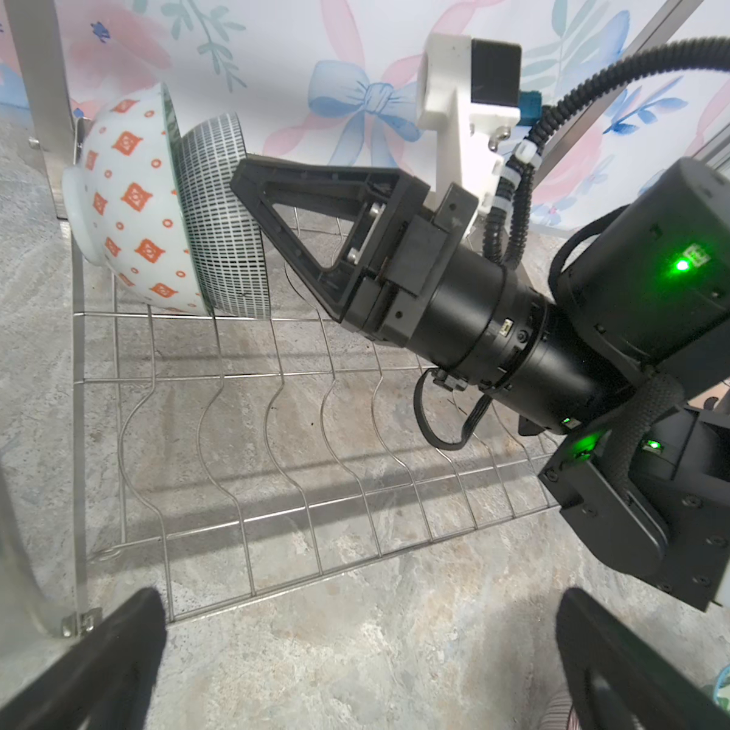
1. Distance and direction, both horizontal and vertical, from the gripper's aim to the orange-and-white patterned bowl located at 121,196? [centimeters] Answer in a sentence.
Move 11 centimeters to the left and 7 centimeters up to align with the orange-and-white patterned bowl located at 121,196.
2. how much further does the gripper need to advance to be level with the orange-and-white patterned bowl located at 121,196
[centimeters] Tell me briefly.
14 centimeters in the pointing direction.
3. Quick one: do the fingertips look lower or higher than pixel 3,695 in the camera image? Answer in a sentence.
The fingertips are higher in the camera image.
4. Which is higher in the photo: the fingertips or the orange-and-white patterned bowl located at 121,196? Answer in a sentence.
In the photo, the orange-and-white patterned bowl located at 121,196 appears higher than the fingertips.
